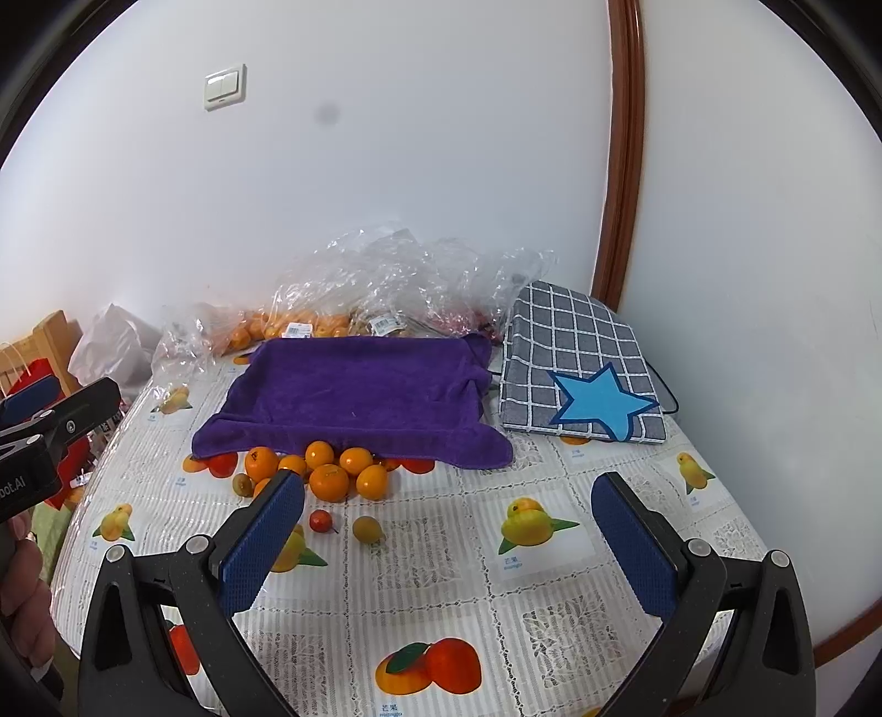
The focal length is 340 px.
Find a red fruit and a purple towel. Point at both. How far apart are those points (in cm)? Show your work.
Red fruit: at (412, 464), depth ≈ 37.3 cm
Purple towel: at (390, 396), depth ≈ 45.9 cm
Offset across the image ≈ 8.0 cm
Depth offset = 45.9 - 37.3 = 8.6 cm
Total distance = sqrt(offset across the image^2 + depth offset^2) = sqrt(8.0^2 + 8.6^2) = 11.7 cm
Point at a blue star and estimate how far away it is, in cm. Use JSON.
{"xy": [598, 399], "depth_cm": 43.7}
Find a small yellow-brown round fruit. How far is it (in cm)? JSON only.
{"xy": [365, 529], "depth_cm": 28.3}
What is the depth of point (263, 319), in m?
0.578
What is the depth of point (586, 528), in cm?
29.9
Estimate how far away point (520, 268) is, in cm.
53.8
